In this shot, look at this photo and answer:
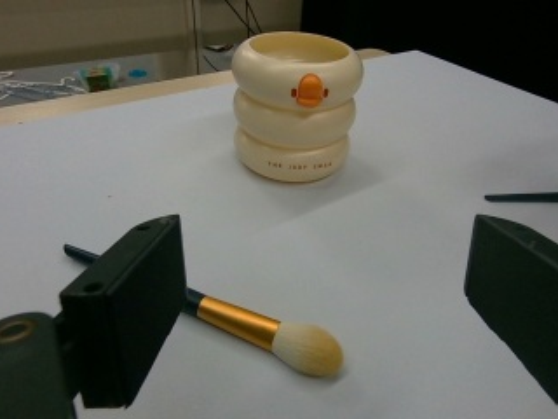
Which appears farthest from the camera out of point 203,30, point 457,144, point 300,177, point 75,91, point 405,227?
point 75,91

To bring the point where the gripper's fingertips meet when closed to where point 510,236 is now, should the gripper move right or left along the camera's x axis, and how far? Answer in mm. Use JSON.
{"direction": "right", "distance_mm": 28}

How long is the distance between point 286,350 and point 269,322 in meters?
0.018

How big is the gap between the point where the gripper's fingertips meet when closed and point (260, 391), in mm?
111

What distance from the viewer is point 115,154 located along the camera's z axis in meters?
0.344

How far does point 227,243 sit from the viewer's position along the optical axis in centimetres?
26.3

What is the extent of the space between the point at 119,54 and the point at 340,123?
1.600m

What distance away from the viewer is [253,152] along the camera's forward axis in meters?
0.310

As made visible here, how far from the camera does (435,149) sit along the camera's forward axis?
38.2 cm

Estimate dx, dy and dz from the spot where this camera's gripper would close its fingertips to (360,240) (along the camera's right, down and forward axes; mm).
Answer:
(44, 15, 159)

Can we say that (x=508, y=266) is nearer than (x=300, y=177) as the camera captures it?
Yes

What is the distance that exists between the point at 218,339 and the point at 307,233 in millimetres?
102

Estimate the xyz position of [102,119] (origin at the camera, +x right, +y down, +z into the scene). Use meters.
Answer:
(-0.181, -0.092, 0.395)

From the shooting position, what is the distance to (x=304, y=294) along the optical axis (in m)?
0.232

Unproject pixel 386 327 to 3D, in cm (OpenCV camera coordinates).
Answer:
(6.2, 6.8, 21.6)

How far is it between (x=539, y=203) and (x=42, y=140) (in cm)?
44.9

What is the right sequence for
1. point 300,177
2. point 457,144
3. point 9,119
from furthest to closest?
point 9,119
point 457,144
point 300,177

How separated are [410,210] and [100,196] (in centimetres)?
24.4

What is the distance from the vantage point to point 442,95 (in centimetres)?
49.9

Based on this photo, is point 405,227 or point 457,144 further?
point 457,144

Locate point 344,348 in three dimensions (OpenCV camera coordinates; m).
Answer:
(0.036, 0.075, 0.204)

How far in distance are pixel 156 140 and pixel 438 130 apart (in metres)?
0.303

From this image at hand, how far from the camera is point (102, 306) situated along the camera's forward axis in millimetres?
68

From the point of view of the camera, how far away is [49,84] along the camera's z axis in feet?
7.047

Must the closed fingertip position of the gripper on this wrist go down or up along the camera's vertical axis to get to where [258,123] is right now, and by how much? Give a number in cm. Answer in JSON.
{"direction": "up", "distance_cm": 7.4}

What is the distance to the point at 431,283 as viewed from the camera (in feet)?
0.797

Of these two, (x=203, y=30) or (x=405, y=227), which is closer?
(x=405, y=227)
